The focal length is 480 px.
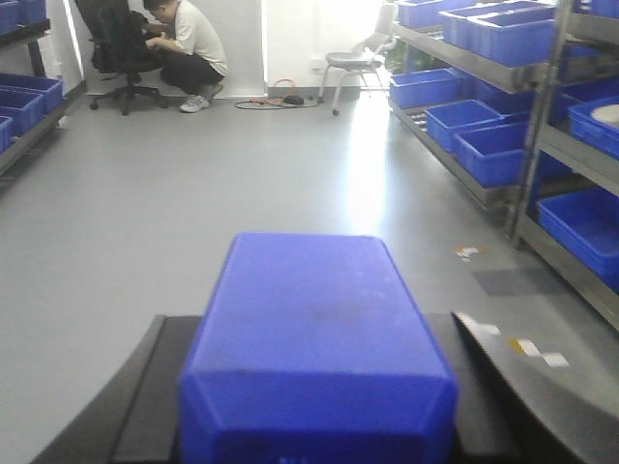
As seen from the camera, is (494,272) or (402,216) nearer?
(494,272)

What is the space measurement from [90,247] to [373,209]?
1.359m

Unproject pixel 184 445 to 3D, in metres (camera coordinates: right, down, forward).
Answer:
(-0.018, 0.034, 0.072)

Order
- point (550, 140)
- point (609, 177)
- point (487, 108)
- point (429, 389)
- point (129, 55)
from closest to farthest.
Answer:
point (429, 389)
point (609, 177)
point (550, 140)
point (487, 108)
point (129, 55)

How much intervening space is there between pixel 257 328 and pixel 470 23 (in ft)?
8.119

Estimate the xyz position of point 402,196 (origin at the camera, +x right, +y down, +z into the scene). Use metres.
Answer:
(0.514, -0.100, 2.615)

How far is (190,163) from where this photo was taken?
3.027 m

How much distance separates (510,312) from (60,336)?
61.61 inches

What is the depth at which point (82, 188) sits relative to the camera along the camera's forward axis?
267.2 cm

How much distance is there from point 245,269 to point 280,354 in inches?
1.05

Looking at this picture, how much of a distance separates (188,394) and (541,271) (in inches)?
84.45

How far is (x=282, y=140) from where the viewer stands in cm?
343.9

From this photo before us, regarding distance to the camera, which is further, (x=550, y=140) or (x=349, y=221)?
(x=349, y=221)

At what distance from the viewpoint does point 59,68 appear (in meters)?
3.906

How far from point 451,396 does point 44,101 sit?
3483 mm

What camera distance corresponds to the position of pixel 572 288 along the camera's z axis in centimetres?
186.7

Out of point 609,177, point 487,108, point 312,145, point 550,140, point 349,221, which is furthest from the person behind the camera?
point 312,145

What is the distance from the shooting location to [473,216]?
94.78 inches

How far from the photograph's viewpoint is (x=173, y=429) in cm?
7.5

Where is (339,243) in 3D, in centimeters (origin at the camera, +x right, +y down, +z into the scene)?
(0.7, 0.6, 11.0)

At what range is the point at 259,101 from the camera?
435.9 cm

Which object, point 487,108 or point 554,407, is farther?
point 487,108

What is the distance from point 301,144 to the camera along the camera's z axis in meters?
3.378
